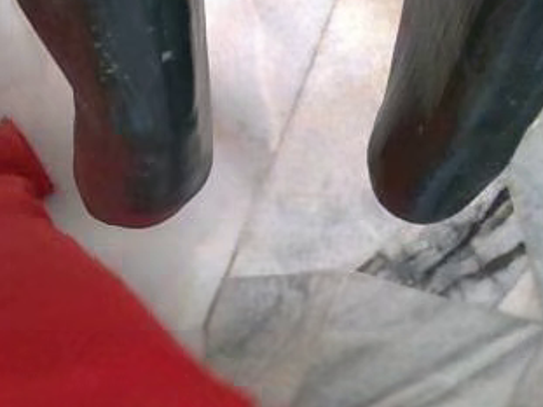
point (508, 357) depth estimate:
907 millimetres
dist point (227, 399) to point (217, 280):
416 millimetres
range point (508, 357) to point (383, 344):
170 millimetres
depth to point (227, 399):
403 millimetres
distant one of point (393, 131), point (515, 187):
point (515, 187)
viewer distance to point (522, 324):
893 millimetres
